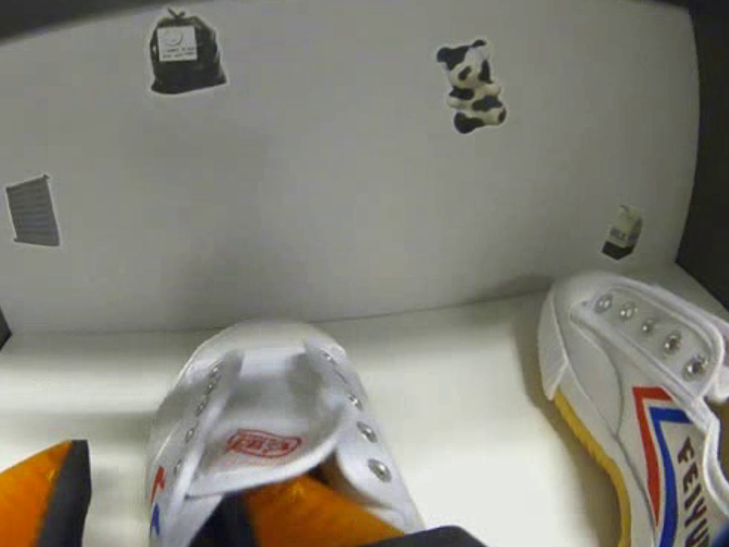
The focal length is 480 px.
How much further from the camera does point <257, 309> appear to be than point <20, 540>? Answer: about 20.0 cm
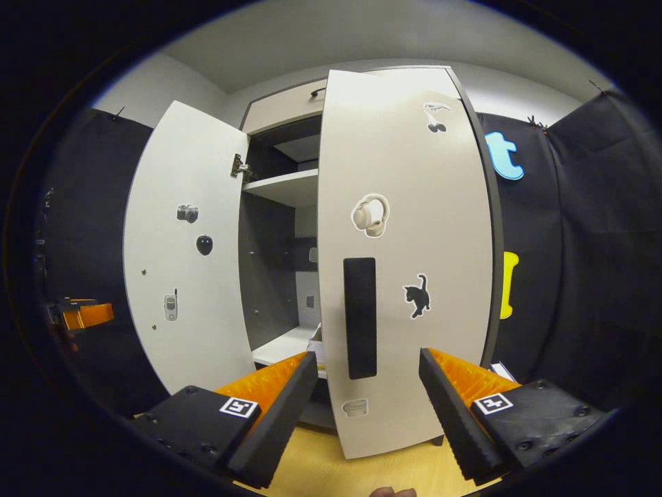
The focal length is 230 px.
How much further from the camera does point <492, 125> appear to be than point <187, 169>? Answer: about 39.3 cm
